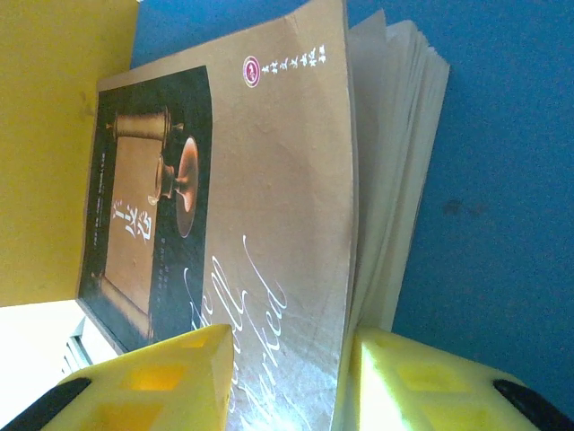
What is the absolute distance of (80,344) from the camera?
0.687m

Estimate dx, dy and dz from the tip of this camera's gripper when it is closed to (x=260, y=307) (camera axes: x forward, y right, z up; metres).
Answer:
(0.007, -0.008, 0.007)

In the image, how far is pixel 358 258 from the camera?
8.1 cm

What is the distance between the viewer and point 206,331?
8.4 centimetres

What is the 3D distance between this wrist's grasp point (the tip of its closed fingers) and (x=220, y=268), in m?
0.035

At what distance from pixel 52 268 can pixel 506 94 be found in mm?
254

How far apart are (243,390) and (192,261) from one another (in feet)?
0.156

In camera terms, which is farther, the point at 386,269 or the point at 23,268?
the point at 23,268

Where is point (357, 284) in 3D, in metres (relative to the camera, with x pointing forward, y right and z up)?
(0.081, 0.017, -0.016)

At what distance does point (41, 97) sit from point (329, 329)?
0.211 m

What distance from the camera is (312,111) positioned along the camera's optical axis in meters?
0.083

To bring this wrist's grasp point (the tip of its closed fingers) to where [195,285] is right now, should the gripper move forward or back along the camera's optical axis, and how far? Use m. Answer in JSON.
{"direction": "forward", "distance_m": 0.034}

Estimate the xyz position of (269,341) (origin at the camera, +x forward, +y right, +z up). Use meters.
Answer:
(0.099, -0.004, -0.036)

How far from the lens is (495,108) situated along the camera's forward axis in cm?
8.3

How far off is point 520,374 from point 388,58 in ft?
0.251

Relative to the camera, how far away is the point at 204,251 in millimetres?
123

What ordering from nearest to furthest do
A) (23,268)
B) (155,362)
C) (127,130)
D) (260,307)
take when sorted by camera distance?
(155,362) < (260,307) < (127,130) < (23,268)

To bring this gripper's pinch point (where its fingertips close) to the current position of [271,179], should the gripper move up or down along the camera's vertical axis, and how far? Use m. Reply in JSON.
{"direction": "up", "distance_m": 0.043}

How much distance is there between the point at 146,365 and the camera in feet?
0.232

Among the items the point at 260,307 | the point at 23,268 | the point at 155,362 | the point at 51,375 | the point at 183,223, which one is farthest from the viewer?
the point at 51,375

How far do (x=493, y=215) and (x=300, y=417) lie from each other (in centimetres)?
6.9

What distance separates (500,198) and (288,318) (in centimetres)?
5.9

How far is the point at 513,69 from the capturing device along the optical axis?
0.080 meters

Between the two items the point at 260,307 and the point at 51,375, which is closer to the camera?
the point at 260,307

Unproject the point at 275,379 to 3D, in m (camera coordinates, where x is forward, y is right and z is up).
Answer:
(0.098, -0.003, -0.046)

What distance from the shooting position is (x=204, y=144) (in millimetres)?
120
